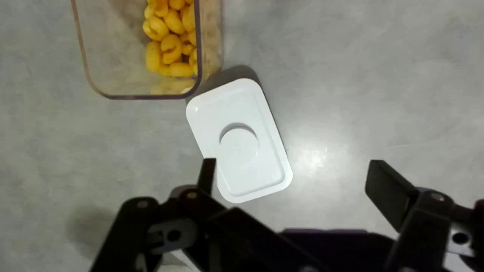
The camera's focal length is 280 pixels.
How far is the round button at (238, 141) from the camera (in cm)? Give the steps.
Actual size ≈ 6.0 cm
Edges: (238, 126), (238, 167)
Apparent size = 167 − 126 = 41 px
Distance = focal length × actual size / apparent size = 280 × 6.0 / 41 = 41.0 cm
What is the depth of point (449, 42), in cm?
33.9
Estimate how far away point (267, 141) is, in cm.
39.2
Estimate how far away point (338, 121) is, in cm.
38.2
